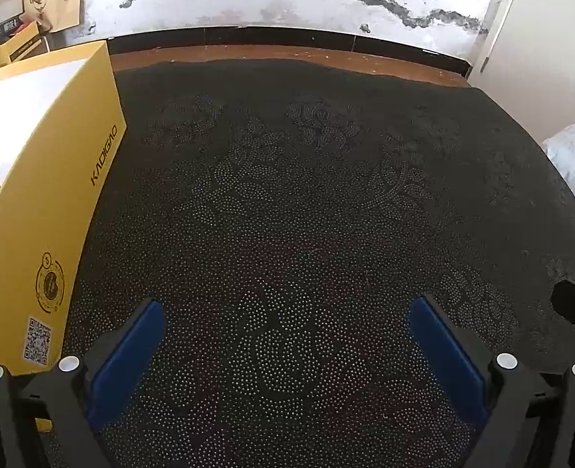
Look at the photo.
1. How far off is the surface at (334, 2) from whoever took this picture? (Unit: cm)
117.4 centimetres
2. So how far away from us is the surface at (323, 161) in this picture? (Unit: cm)
29.1 centimetres
3. Q: distance between the surface at (143, 2) and the surface at (334, 2)? (Unit: cm)
95.4 centimetres
4. Is the surface at (143, 2) nearer to the camera than the surface at (463, 360), or the other way round?
the surface at (463, 360)
5. Find the depth of the surface at (163, 20). (Unit: cm)
113.6 centimetres
6. Give me the depth of the surface at (411, 56). (Unit: cm)
143.8 centimetres
7. How far is the surface at (406, 233) from me, looking through this camera? (Unit: cm)
25.6 centimetres
8. I need the actual distance from the surface at (463, 360) to the surface at (411, 56), not the on-screen one. (Unit: cm)
184.7 centimetres
